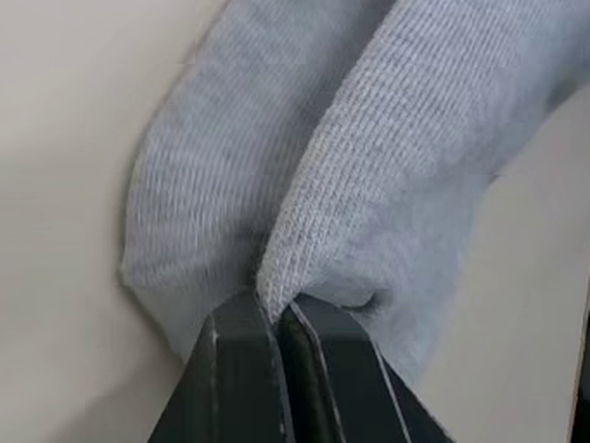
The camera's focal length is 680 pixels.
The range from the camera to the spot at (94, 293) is 0.101 m.
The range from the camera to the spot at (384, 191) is 0.101 m.
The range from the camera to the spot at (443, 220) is 0.118 m.
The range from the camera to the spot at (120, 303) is 0.103 m.
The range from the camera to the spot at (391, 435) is 0.066 m.
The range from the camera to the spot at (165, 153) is 0.104 m.
